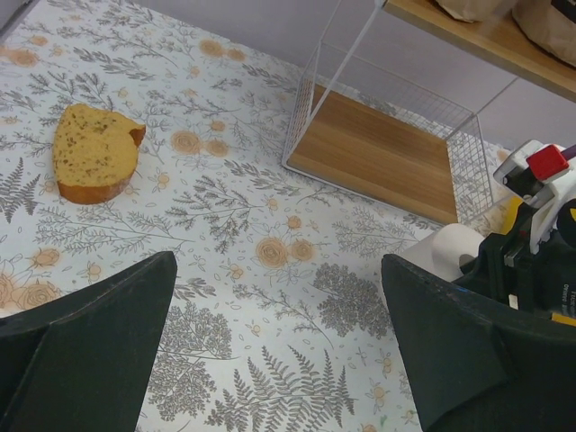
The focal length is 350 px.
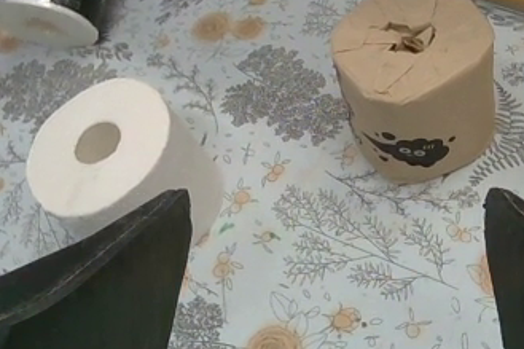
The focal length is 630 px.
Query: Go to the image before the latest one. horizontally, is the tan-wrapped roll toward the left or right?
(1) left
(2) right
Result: (2) right
